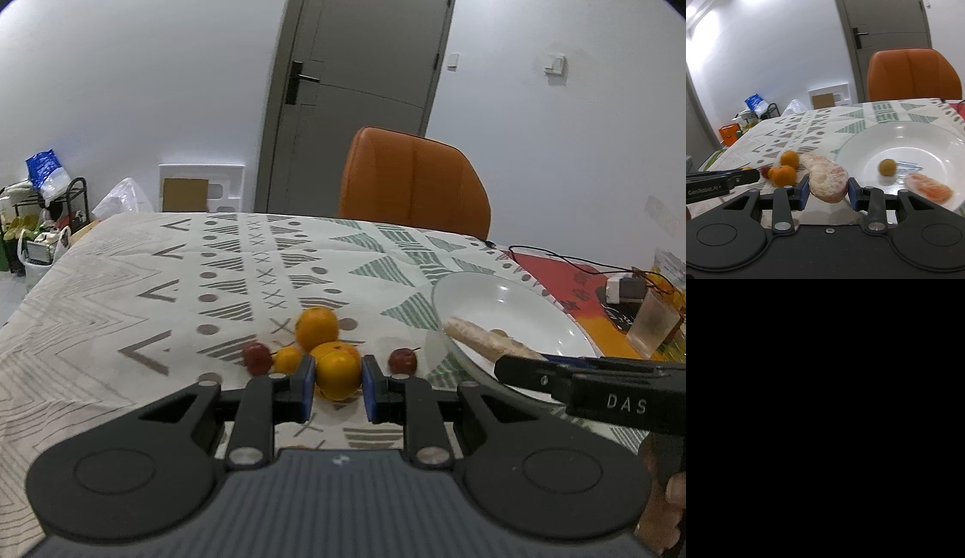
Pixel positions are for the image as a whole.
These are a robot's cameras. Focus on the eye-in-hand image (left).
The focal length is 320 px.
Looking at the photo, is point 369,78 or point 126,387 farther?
point 369,78

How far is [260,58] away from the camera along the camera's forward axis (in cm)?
122.9

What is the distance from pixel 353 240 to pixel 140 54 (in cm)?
159.0

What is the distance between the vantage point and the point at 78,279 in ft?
0.857

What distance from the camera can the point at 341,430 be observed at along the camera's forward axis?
0.201m

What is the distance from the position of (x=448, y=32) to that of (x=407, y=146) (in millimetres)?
1263

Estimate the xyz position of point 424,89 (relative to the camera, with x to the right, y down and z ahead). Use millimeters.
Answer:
(476, -1109, 1508)

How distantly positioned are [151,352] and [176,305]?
63mm

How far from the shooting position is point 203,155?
1.430 m

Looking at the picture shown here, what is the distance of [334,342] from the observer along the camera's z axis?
22.9 cm

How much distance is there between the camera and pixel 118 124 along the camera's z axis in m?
1.184

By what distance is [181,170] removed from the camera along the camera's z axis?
1407mm

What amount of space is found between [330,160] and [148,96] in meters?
1.052

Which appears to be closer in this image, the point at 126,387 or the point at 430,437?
the point at 430,437

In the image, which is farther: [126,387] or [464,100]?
[464,100]

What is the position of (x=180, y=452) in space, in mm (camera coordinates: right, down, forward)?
(-34, 35, 55)

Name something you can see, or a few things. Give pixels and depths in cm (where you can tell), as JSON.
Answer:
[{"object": "glass", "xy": [654, 320]}, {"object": "small orange fruit", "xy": [287, 359], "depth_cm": 22.3}, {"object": "plate", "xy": [536, 309], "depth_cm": 34.4}, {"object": "orange chair", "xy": [414, 180], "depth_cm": 81.5}, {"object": "red mat", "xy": [558, 274], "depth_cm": 57.1}, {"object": "small yellow-orange fruit", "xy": [338, 375]}]

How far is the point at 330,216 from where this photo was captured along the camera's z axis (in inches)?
70.52
